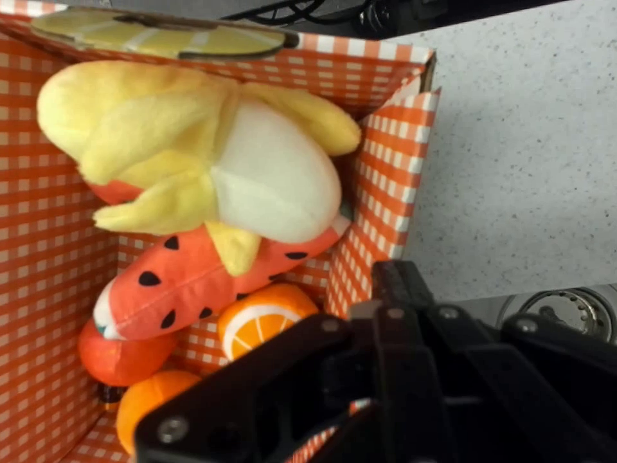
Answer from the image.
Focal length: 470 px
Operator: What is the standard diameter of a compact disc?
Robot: A standard compact disc has a diameter of 12 centimetres.
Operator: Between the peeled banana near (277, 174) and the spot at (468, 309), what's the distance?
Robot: The peeled banana near (277, 174) and the spot at (468, 309) are 0.167 m apart.
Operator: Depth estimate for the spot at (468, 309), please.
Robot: Relative to the camera, the spot at (468, 309) sits at a depth of 0.287 m.
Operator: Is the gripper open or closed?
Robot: The gripper appears to be closed, or nearly so.
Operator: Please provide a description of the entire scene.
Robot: An open box with an orange-and-white gingham pattern holds several soft toys, including a peeled banana, a watermelon-patterned toy and some orange and red round items. A speckled light-coloured countertop lies to the right, with part of a metal sink and its drain visible near the right edge. A black mechanical gripper extends into the lower part of the view.
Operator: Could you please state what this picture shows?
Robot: The picture shows an orange-and-white checkered box containing plush toy fruits, viewed from above with a black gripper in the foreground.
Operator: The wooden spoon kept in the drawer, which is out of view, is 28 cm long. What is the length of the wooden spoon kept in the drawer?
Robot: The wooden spoon is 28 cm long.
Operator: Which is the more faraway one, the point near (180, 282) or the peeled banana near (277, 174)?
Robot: Of the point near (180, 282) and the peeled banana near (277, 174), the one farther from the camera is the point near (180, 282).
